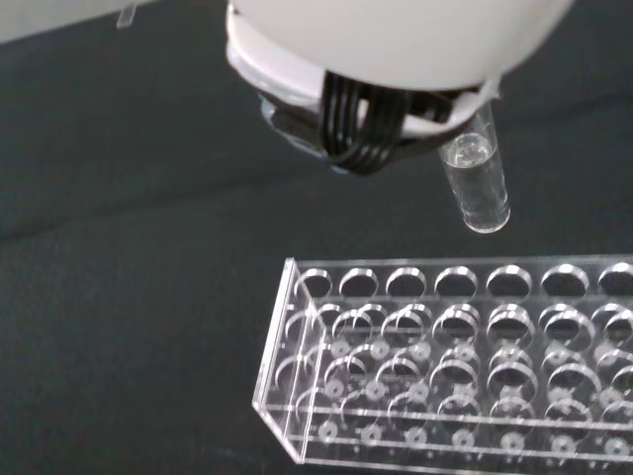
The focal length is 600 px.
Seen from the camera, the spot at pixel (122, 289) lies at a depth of 43.5 centimeters.
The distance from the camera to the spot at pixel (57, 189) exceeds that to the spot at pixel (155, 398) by 15.2 centimeters.
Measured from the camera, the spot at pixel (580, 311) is 33.7 centimeters away.
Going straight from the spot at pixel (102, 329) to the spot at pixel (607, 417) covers 31.5 centimeters.
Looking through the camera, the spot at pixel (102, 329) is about 41.8 centimeters away.
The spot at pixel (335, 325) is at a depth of 36.9 centimeters.
